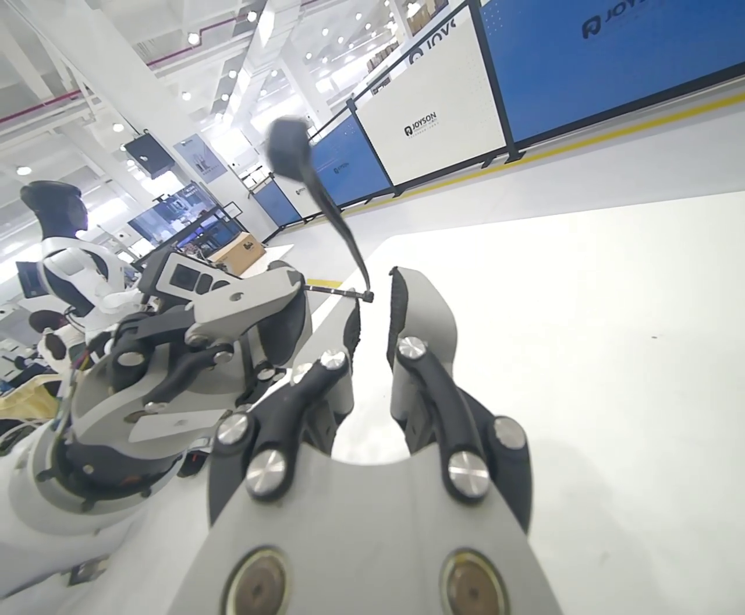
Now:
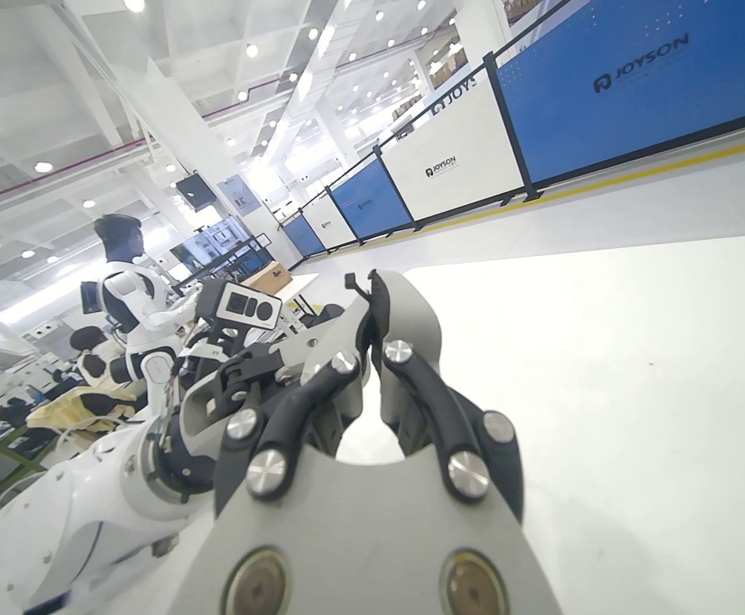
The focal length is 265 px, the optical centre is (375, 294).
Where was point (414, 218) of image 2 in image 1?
[394, 182]
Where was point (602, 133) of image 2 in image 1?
[588, 85]
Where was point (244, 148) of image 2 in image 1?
[202, 104]
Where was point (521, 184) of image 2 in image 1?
[503, 143]
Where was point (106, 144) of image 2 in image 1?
[32, 97]
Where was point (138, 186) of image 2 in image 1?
[81, 149]
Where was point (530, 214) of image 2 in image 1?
[513, 175]
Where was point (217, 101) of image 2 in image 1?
[163, 44]
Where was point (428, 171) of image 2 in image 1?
[407, 129]
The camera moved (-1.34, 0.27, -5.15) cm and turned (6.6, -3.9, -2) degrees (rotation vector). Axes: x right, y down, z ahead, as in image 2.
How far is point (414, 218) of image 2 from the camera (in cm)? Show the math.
In image 1: (394, 182)
Lens distortion: small
With the camera's turn undone = (394, 182) rotated by (-6.6, 3.9, 2) degrees = (414, 217)
Disparity in y = 217 - 218 = -1 px, too small to triangulate
Depth by eye ≈ 309.9 cm
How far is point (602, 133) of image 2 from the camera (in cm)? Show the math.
In image 1: (588, 85)
Lens distortion: small
With the camera's turn undone = (588, 85) rotated by (-6.6, 3.9, 2) degrees = (607, 128)
Disparity in x = 607 - 602 = 5 px, too small to triangulate
Depth by eye ≈ 174.1 cm
